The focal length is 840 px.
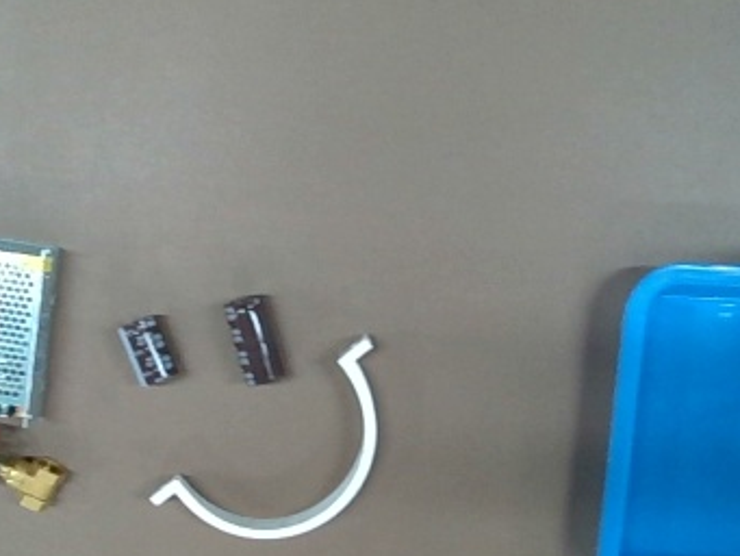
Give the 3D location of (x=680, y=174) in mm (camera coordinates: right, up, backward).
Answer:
(215, 70, -627)

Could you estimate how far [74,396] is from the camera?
0.608 metres

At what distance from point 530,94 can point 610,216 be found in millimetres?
103

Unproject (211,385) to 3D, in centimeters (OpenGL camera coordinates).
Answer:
(-11.8, -8.0, -61.4)

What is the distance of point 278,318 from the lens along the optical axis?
0.614 m

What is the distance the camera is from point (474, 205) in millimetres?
619

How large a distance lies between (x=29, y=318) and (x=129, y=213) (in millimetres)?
104

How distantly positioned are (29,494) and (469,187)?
39.1 centimetres

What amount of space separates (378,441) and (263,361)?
4.25 inches

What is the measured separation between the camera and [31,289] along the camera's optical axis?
1.856ft

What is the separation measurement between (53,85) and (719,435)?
1.790ft

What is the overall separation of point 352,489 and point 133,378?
18.2cm

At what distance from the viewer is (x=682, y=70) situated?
0.623 metres

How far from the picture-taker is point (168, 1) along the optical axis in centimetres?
59.5

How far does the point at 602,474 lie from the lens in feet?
2.091

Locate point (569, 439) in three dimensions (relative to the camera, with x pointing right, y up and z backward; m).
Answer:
(0.146, -0.120, -0.634)

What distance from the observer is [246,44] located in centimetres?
60.1

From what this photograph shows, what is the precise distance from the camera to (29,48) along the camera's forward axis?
0.591 meters
